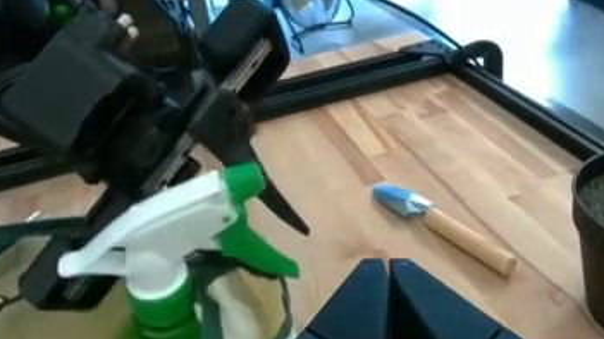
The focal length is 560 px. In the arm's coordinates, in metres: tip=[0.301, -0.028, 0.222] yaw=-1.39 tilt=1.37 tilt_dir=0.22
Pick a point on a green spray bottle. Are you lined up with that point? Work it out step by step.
Green spray bottle: pixel (167, 291)
Going straight down, the gripper lands: below the picture
Offset right in the picture ≈ -0.112 m
Offset up in the picture ≈ 0.118 m
Picture right, in the arm's axes = (cos(yaw), sin(yaw)) = (cos(-1.39), sin(-1.39)) = (0.180, -0.984)
Picture up, in the arm's axes = (-sin(yaw), cos(yaw)) = (0.984, 0.180)
Move = offset right × picture right + offset up × picture up = -0.112 × (0.180, -0.984) + 0.118 × (0.984, 0.180) = (0.096, 0.131) m
New position = tip + move = (0.301, -0.028) + (0.096, 0.131) = (0.397, 0.103) m
Length of the move = √(0.096² + 0.131²) = 0.162 m
Lined up (within 0.02 m)? 0.162 ≥ 0.02, so no
